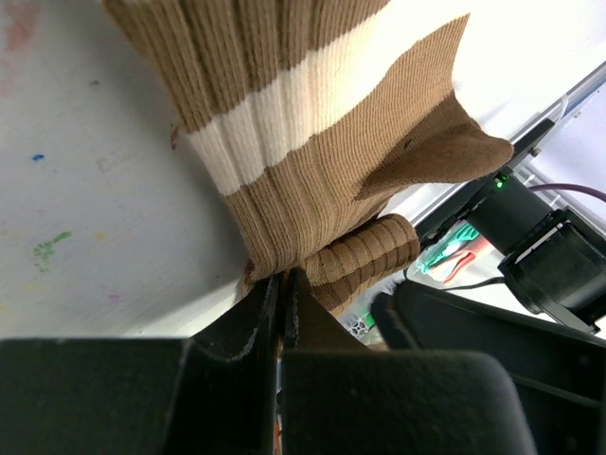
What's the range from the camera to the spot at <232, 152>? Close to 7.6 cm.
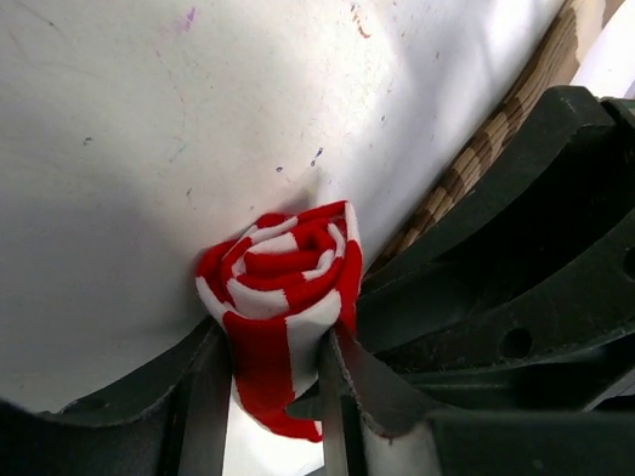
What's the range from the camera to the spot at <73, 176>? Close to 8.7 cm.
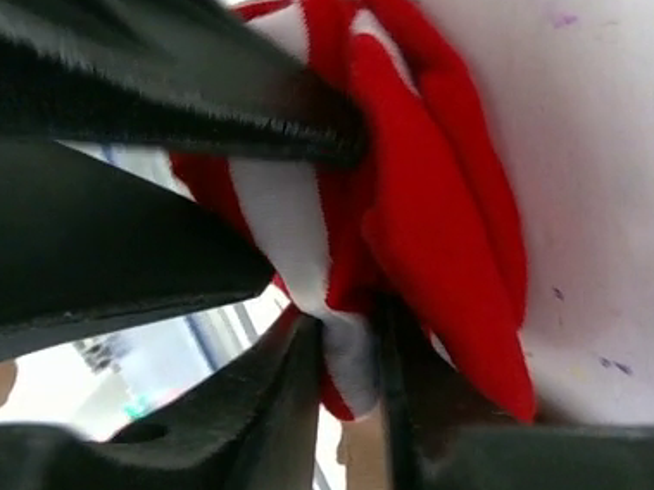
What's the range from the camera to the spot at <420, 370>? Close to 9.7 cm.
